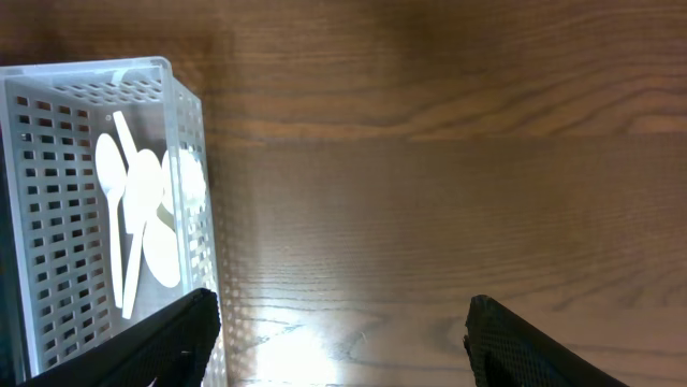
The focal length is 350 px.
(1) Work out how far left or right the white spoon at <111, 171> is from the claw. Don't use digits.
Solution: Left twenty-two centimetres.
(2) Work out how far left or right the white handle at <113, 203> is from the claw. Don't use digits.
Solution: Left twenty-two centimetres.
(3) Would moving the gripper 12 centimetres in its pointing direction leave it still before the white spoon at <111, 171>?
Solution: Yes.
